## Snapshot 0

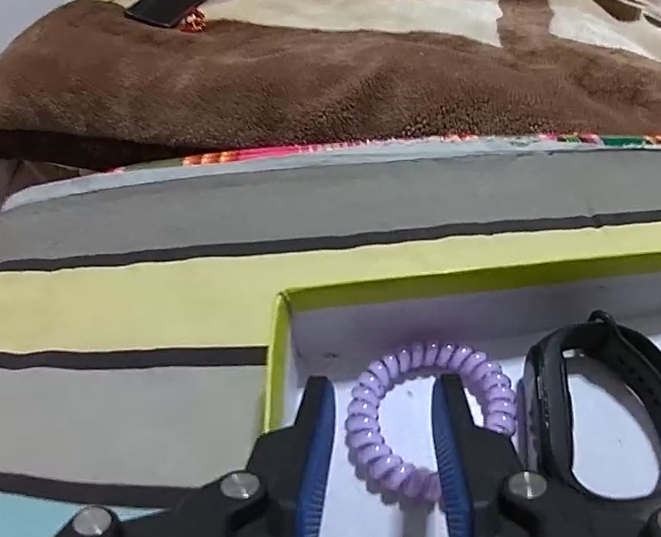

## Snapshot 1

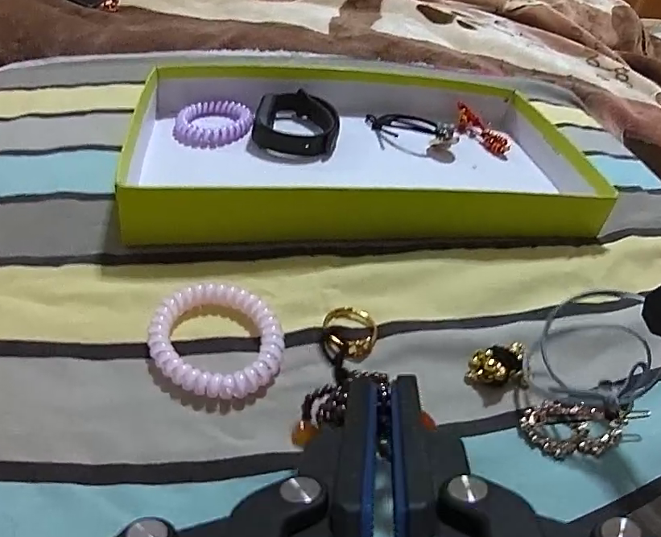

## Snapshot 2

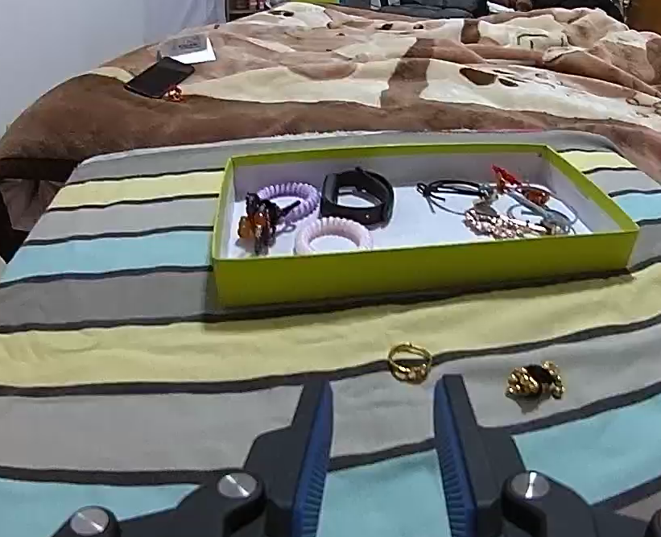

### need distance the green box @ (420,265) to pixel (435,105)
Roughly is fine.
22 inches

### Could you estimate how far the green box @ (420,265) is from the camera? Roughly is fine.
11 inches

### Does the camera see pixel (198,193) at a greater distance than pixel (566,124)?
no

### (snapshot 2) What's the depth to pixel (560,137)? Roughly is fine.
20 inches

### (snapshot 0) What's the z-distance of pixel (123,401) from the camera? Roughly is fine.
6 inches

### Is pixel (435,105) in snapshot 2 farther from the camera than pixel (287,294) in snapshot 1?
yes

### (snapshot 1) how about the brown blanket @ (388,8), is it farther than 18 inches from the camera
yes

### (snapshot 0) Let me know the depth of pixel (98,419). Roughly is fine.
6 inches

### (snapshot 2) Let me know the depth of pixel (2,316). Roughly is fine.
11 inches

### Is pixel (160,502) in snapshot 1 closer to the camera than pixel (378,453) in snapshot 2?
yes

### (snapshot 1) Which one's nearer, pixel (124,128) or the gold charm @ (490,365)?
the gold charm @ (490,365)

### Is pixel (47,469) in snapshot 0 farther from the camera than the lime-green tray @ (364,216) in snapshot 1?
no

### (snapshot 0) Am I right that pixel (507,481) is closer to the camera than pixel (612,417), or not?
yes

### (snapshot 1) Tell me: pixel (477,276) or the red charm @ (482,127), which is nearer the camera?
pixel (477,276)

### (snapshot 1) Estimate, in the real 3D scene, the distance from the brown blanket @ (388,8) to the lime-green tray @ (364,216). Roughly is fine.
30 inches

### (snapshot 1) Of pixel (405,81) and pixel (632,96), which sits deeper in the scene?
pixel (632,96)

